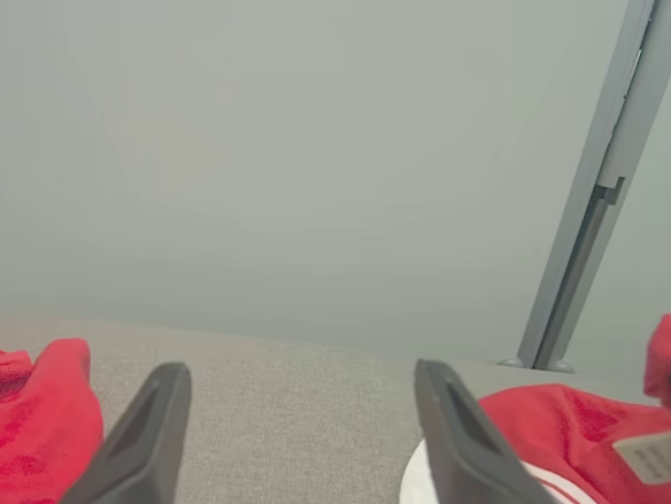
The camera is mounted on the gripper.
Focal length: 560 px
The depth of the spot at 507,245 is 741 mm.
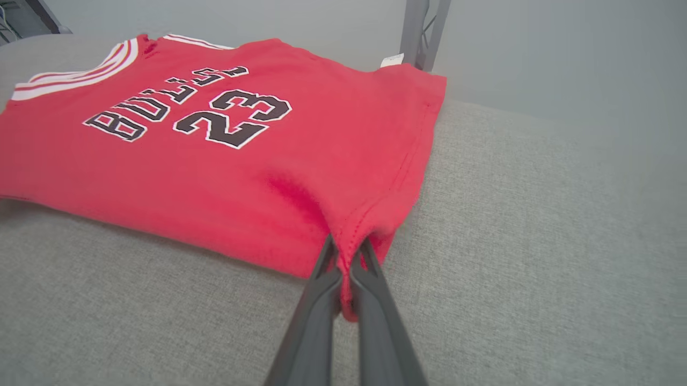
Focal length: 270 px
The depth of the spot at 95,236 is 180 mm.
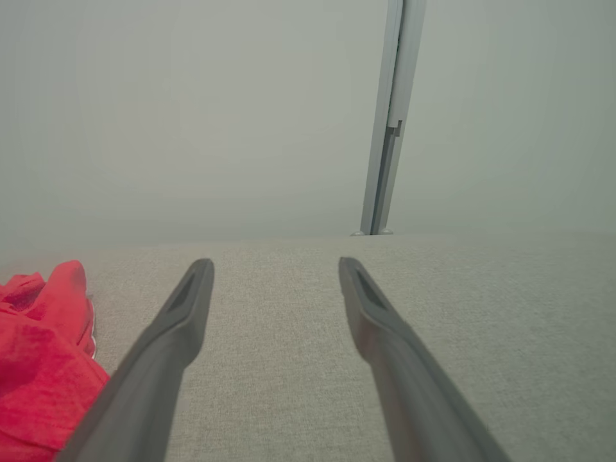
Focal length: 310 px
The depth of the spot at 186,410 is 200 mm.
